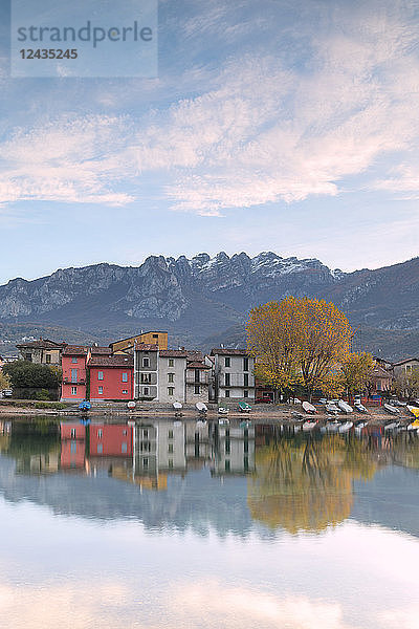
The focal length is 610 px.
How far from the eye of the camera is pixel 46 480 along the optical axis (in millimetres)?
36594

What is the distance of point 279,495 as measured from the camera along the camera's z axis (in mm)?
33000

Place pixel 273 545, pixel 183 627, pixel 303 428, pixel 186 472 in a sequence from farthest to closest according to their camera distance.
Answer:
1. pixel 303 428
2. pixel 186 472
3. pixel 273 545
4. pixel 183 627

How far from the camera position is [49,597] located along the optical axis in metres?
17.8

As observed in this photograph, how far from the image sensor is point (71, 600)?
695 inches

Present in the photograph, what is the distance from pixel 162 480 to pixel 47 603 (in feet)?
67.6

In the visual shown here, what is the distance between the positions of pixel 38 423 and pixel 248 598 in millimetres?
59450

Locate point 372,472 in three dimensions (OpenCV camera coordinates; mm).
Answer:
(11333, 10969, 42656)

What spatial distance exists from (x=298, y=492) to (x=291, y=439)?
28.4 m

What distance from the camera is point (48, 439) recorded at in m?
56.7

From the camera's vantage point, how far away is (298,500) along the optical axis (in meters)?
31.5

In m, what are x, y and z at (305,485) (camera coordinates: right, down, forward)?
(5.64, 10.07, 36.06)

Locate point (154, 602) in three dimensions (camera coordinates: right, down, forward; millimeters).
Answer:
(-1580, 8259, 17609)

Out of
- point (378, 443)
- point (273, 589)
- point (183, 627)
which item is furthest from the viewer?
point (378, 443)

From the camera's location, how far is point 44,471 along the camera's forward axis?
3997 centimetres

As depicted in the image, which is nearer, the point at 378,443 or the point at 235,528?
the point at 235,528

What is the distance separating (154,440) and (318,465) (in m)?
19.4

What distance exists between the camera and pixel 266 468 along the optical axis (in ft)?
143

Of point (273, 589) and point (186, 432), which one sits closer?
point (273, 589)

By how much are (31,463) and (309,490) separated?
19661 mm

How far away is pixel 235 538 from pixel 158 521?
4.19 metres

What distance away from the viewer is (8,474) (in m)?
38.2

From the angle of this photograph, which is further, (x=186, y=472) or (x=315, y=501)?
(x=186, y=472)
